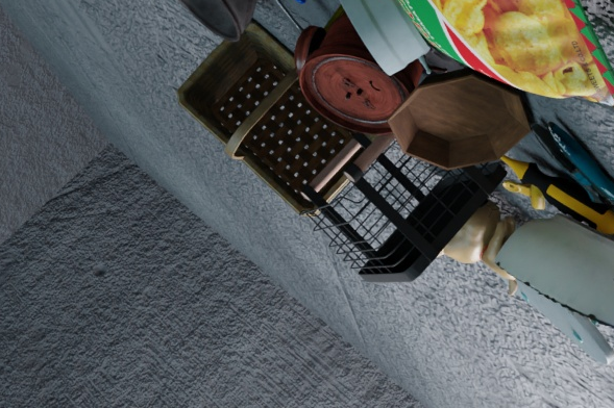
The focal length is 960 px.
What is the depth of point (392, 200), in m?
1.016
